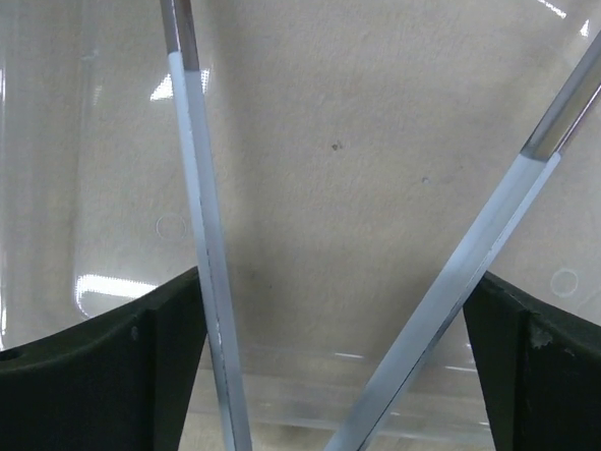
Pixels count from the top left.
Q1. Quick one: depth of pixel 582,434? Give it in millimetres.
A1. 72 mm

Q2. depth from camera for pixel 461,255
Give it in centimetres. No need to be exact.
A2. 15 cm

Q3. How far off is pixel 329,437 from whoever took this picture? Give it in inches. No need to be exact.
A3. 7 in

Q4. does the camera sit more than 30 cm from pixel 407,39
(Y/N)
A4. N

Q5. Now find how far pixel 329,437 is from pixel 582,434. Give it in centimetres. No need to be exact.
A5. 11 cm

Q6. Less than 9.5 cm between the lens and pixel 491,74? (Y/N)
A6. N

